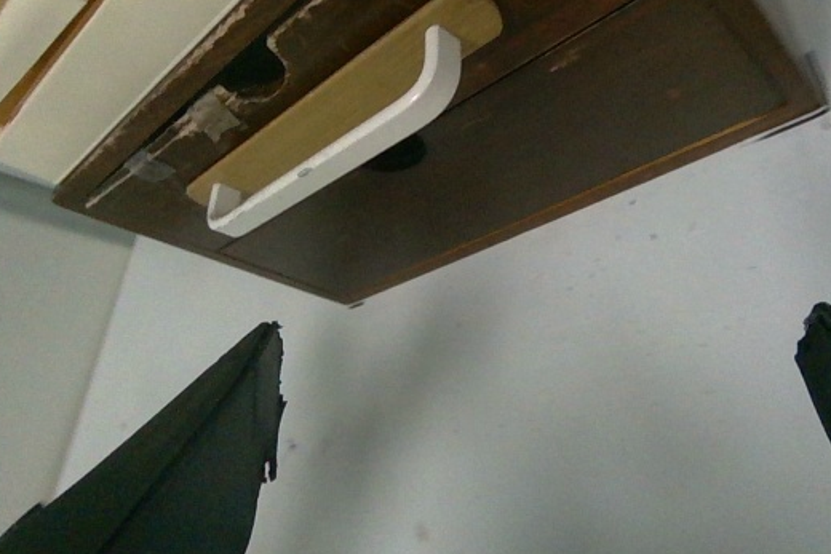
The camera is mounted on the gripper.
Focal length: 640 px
Gripper needs to line up with the curved handle. Right or left?
left
The curved handle: which way does the drawer @ (633, 61) have to move to get there, right or left?
left
Direction in the image for moving the drawer @ (633, 61) to the curved handle? Answer up or down.
down
